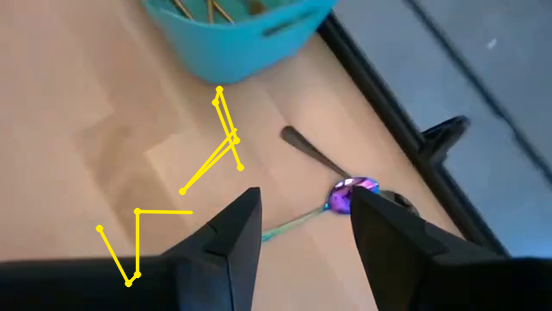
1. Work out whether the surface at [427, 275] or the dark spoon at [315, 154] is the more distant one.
The dark spoon at [315, 154].
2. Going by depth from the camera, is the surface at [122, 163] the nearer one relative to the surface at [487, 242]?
Yep.
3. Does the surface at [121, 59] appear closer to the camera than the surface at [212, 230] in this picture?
Nope.
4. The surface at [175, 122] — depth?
28.6 centimeters.
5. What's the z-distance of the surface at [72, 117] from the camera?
26.7 centimeters.
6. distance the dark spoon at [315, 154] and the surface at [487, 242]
22.0 centimeters.
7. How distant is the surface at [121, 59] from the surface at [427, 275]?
32.5 centimeters.
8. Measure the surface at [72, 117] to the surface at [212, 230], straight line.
27.1 centimeters.
